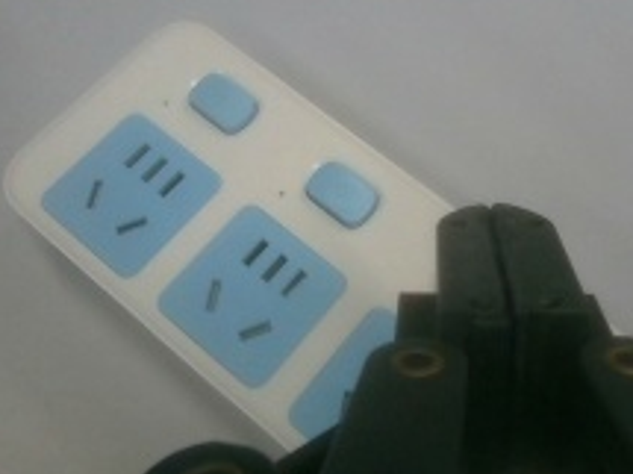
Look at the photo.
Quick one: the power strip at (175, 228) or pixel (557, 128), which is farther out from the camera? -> Pixel (557, 128) is more distant.
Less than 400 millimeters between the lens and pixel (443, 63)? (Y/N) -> Y
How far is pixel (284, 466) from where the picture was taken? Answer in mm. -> Maybe 67 millimeters.
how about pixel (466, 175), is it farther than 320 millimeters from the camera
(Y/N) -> N
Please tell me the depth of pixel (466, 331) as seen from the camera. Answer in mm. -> The camera is 79 millimeters from pixel (466, 331).
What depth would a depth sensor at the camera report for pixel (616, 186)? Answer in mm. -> I'd estimate 186 millimeters.
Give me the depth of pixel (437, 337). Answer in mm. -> Somewhere near 82 millimeters.
